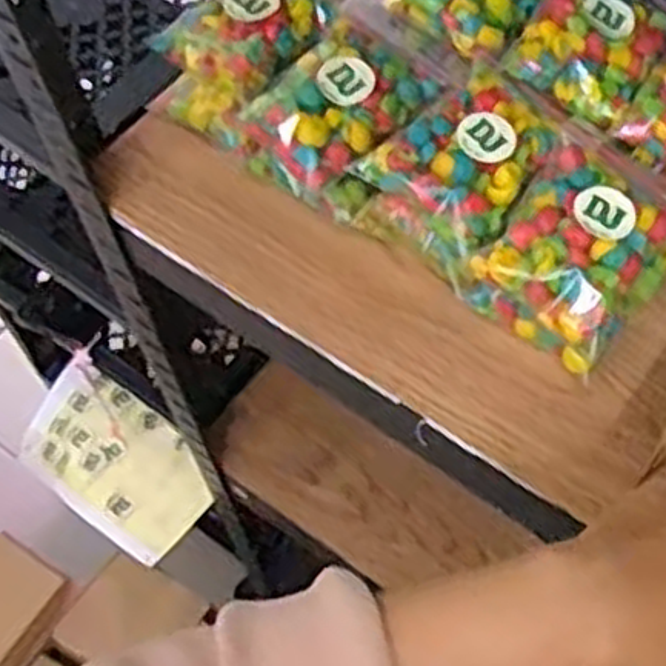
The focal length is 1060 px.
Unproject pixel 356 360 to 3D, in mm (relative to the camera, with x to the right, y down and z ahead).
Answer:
(12, 14, 545)

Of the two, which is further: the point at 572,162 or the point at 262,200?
the point at 262,200

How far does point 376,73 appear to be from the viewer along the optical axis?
21.88 inches

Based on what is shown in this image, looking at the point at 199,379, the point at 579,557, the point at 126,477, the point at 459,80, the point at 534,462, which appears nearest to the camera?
the point at 579,557

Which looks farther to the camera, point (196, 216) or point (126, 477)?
point (126, 477)

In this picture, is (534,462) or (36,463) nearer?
(534,462)

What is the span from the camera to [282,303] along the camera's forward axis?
0.565 m

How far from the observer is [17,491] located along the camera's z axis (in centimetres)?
154.3

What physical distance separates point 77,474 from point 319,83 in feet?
2.510

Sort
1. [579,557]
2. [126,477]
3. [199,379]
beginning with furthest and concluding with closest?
[126,477] > [199,379] > [579,557]

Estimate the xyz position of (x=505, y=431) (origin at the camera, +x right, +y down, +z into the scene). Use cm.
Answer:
(8.3, 4.7, 50.9)

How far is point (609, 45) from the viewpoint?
556 mm

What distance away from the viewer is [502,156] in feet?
1.728

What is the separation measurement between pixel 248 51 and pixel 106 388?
0.729 m

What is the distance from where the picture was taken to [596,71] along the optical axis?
55.2 cm

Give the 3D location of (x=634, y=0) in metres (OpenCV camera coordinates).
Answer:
(0.171, -0.189, 0.584)

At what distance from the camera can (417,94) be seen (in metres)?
0.556

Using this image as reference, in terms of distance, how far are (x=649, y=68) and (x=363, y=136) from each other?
16.5cm

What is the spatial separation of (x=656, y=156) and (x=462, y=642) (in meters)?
0.311

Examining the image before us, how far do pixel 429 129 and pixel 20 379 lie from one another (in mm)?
1264

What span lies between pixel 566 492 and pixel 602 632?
0.437ft

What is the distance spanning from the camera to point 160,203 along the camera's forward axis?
59.6cm

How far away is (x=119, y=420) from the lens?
1218mm
